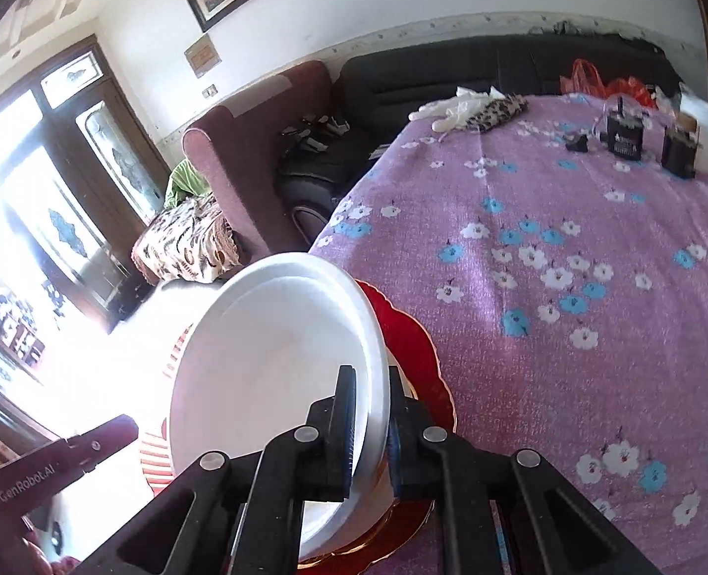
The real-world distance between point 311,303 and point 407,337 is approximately 5.5 centimeters.
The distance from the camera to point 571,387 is 14.4 centimeters.
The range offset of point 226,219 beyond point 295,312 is 115.3 centimeters.
